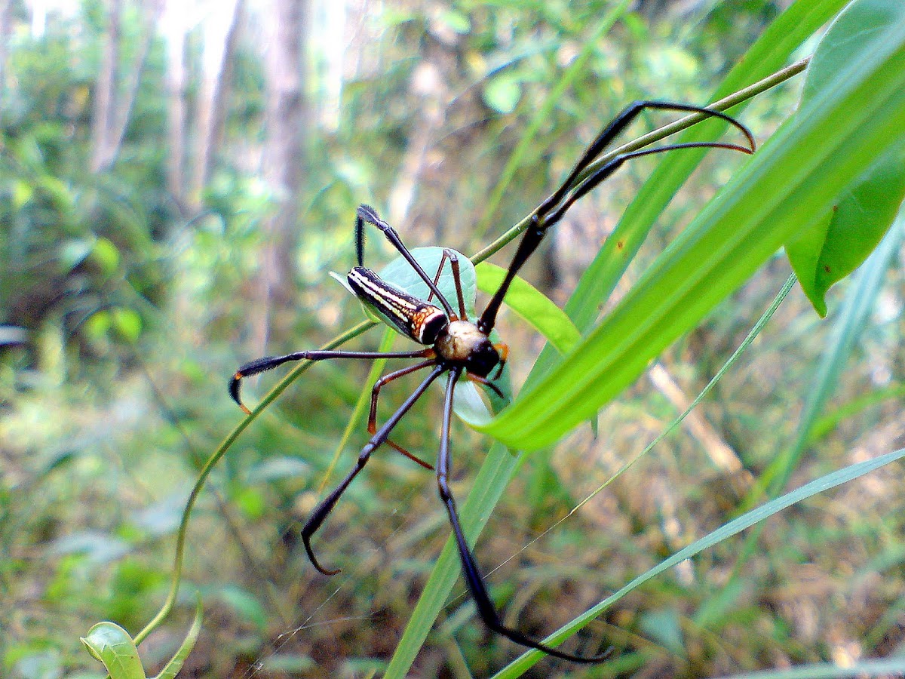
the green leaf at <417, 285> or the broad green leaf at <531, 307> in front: The broad green leaf.
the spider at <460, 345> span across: 10.8 cm.
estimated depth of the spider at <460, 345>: 16.6 cm.
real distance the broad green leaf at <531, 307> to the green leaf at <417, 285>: 3.5 cm.
